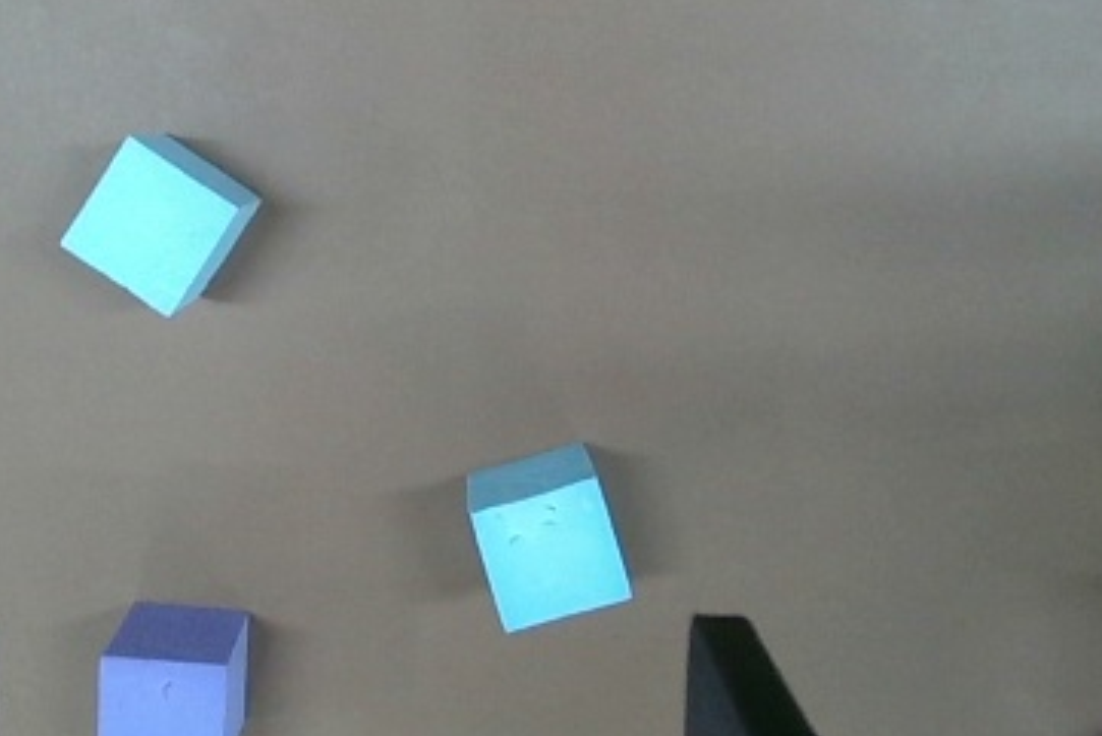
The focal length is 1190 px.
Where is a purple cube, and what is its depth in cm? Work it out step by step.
Location: (175, 658)
Opposite edges: (98, 686), (244, 697)
Span in pixels = √((244 - 98)² + (697 - 686)²) = 146 px
True span ≈ 6.8 cm
Distance from the camera = focal length · true span / span in pixels = 1190 · 6.8 / 146 = 55.4 cm
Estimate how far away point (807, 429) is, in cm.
58.6
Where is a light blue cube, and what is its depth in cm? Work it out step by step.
Location: (163, 221)
Opposite edges: (101, 181), (221, 261)
Span in pixels = √((221 - 101)² + (261 - 181)²) = 144 px
True span ≈ 6.3 cm
Distance from the camera = focal length · true span / span in pixels = 1190 · 6.3 / 144 = 52.1 cm
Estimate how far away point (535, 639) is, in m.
0.603
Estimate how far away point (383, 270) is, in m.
0.586
